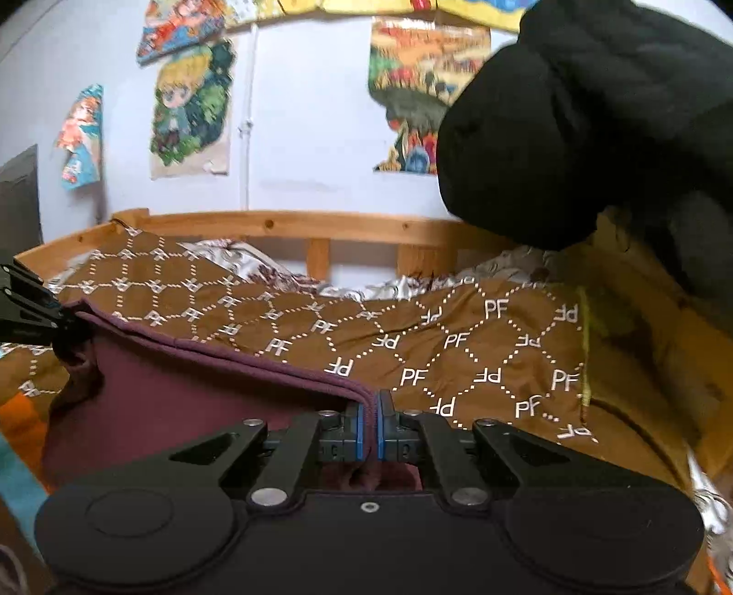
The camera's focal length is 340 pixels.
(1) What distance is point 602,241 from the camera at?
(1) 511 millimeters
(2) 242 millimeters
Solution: (1) 511 millimeters
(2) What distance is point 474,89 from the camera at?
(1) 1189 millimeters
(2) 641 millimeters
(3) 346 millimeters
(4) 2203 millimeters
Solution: (3) 346 millimeters
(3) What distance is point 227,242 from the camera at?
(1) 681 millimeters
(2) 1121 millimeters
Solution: (1) 681 millimeters
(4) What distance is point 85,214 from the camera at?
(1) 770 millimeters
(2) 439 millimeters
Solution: (1) 770 millimeters
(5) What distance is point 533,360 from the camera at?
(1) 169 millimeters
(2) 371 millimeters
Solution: (2) 371 millimeters
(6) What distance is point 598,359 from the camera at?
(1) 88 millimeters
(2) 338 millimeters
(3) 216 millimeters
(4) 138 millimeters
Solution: (2) 338 millimeters
